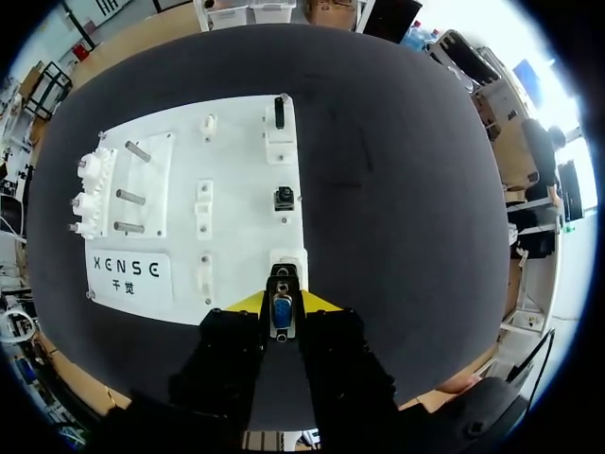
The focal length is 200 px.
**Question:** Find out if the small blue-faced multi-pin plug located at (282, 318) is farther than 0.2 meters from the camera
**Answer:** No

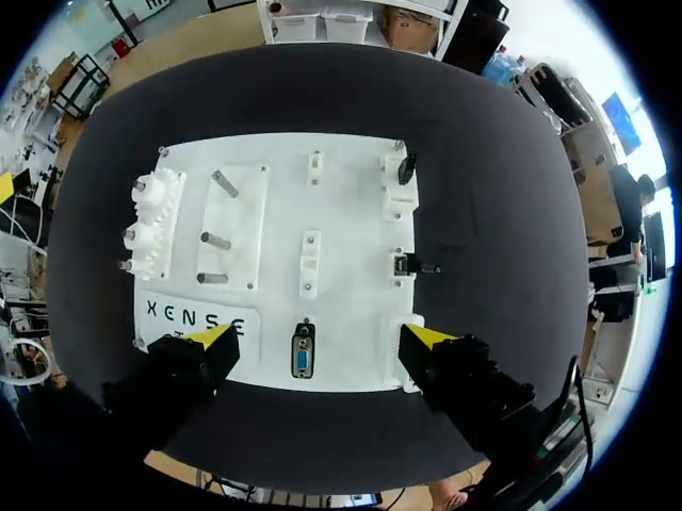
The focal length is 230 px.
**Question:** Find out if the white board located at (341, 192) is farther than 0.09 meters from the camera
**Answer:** Yes

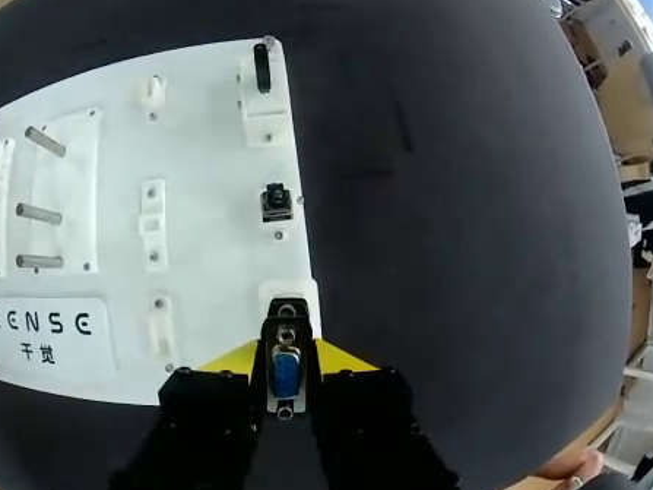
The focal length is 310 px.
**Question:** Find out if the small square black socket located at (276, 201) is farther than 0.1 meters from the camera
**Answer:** Yes

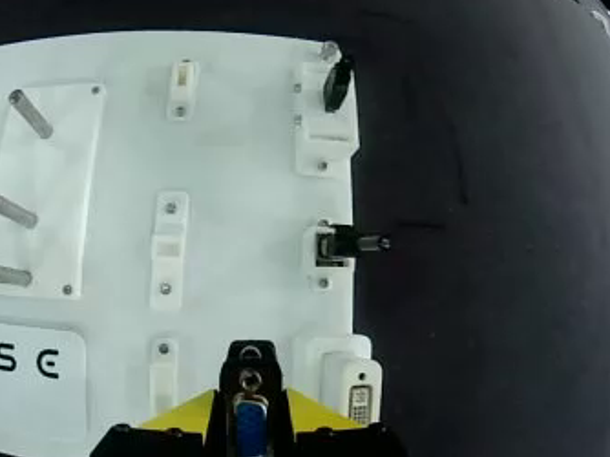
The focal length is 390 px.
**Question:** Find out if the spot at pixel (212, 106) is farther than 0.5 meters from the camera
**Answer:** No

